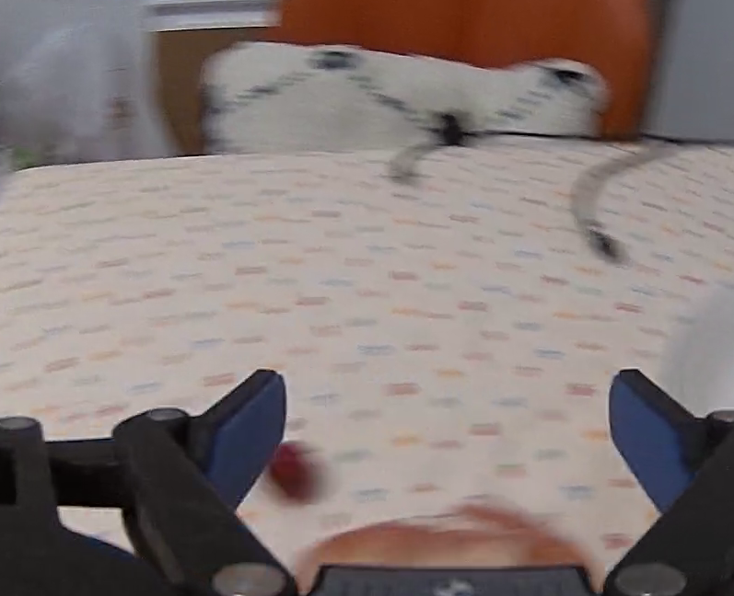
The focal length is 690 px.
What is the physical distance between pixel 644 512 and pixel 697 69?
155.1cm

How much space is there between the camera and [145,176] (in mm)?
475

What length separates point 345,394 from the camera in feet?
1.051

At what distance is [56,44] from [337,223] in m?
1.231

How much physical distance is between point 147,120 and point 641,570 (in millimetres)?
1636

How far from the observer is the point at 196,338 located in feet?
1.146

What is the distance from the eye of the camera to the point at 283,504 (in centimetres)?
27.4

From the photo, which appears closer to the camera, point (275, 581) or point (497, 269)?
point (275, 581)

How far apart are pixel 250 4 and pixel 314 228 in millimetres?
1306

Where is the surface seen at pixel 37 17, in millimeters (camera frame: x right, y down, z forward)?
(-863, -680, 1499)

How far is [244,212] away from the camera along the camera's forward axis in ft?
1.443

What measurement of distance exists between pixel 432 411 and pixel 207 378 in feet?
0.357

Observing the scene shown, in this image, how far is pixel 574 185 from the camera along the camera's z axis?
1.531 ft

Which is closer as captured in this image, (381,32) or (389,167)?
(389,167)

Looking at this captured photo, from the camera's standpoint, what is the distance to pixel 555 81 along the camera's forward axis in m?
0.718

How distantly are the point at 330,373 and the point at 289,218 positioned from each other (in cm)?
13.7

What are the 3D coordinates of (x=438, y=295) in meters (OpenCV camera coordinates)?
(0.039, -0.001, 0.376)

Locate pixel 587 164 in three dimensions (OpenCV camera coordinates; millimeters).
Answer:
(165, -99, 489)

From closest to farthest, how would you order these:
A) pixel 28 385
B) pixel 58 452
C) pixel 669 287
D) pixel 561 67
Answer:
pixel 58 452, pixel 28 385, pixel 669 287, pixel 561 67

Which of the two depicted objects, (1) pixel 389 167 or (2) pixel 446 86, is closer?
(1) pixel 389 167

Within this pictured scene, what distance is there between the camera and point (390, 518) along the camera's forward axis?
26.8cm

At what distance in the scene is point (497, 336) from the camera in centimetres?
35.0

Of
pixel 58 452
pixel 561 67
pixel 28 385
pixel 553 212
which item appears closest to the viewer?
pixel 58 452
